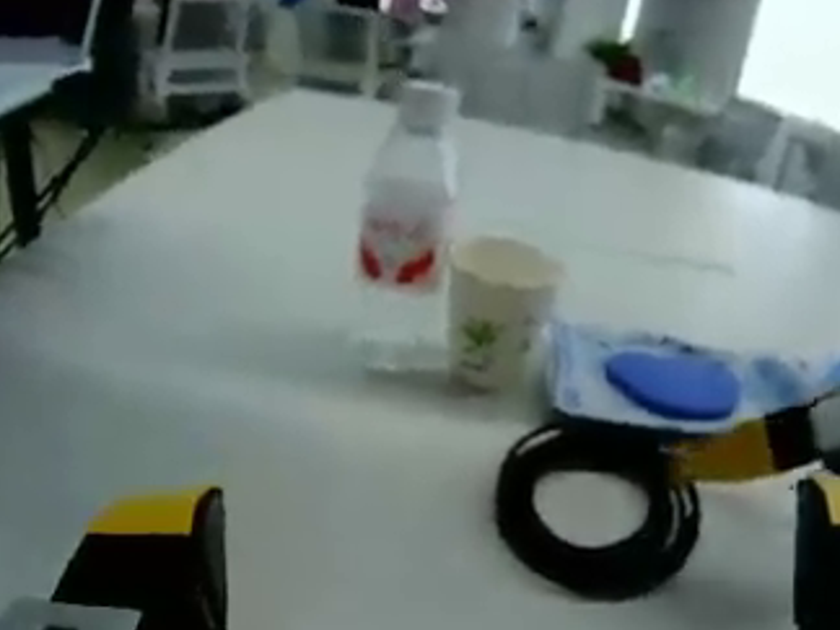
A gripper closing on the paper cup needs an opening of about 6.0 cm.
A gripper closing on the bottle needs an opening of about 5.0 cm.
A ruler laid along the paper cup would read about 9.8 cm.
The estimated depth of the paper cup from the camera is 31.6 cm.
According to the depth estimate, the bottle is 30.2 cm from the camera.
